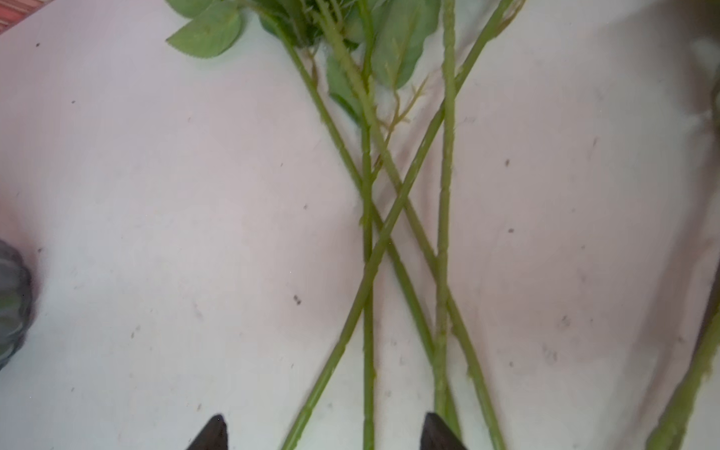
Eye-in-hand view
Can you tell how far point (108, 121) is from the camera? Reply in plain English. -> The camera is 23.5 cm from point (108, 121).
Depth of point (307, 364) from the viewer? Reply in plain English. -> 17.2 cm, roughly.
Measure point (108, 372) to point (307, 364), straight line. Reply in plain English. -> It's about 13.1 cm.
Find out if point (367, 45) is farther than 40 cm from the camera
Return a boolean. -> False
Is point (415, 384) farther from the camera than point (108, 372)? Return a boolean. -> False
